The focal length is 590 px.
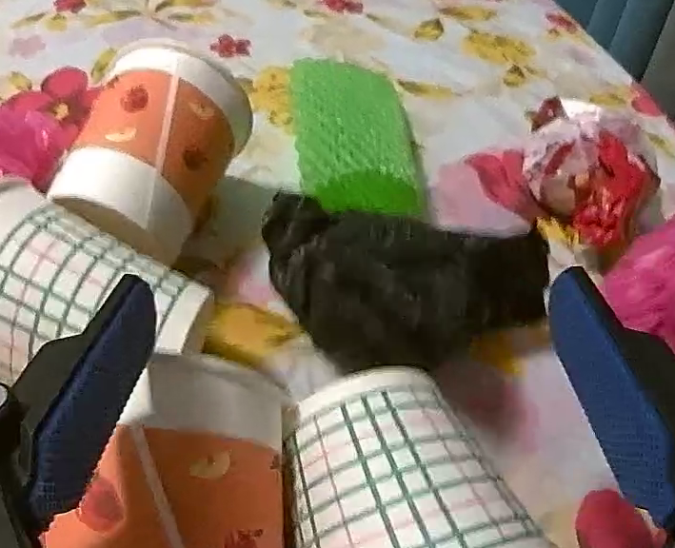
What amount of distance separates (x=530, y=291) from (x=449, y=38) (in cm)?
28.6

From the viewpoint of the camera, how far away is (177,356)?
0.418ft

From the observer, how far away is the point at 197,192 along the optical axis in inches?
8.26

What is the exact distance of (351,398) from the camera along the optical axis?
14.8cm

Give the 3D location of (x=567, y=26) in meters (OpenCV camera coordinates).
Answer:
(0.213, -0.218, 0.465)

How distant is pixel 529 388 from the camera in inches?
8.39

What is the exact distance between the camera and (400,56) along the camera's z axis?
378 mm

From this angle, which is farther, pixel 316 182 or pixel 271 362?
pixel 316 182

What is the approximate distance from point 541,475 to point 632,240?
0.14 m

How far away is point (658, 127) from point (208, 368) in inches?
14.72

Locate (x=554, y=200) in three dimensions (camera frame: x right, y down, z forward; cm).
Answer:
(10.6, -3.3, 27.0)

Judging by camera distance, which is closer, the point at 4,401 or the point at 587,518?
the point at 4,401

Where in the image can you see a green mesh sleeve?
(349,133)

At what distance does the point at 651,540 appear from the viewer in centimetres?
17.1

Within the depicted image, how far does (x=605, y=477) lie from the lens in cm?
18.9

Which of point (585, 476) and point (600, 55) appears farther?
point (600, 55)

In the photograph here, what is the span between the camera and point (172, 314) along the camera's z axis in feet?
0.51

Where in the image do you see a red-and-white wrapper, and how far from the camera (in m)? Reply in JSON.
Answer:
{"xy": [588, 172], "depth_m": 0.249}

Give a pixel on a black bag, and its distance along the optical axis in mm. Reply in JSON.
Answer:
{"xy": [398, 275], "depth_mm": 169}

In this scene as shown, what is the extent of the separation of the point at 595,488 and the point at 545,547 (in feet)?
0.28
